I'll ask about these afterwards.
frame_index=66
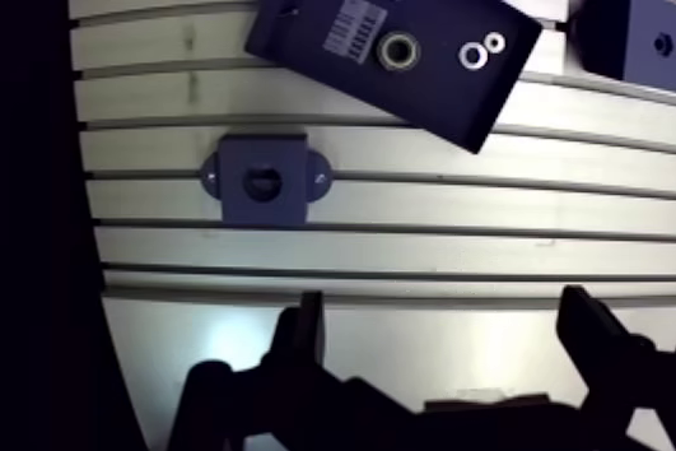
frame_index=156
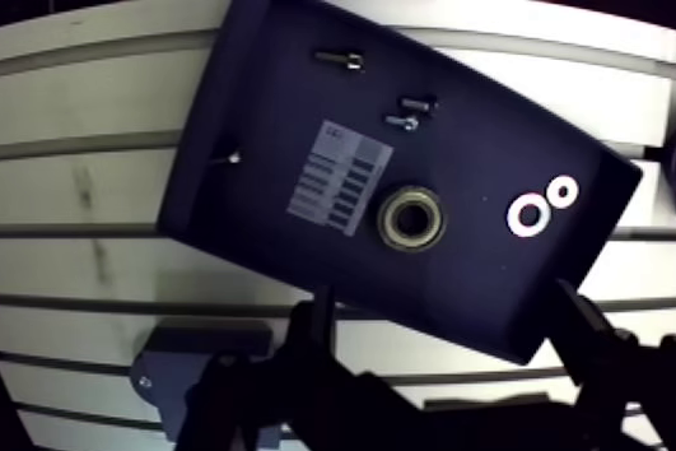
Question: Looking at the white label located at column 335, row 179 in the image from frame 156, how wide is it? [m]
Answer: Roughly 0.036 metres.

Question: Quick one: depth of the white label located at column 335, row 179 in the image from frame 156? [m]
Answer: Around 0.237 metres.

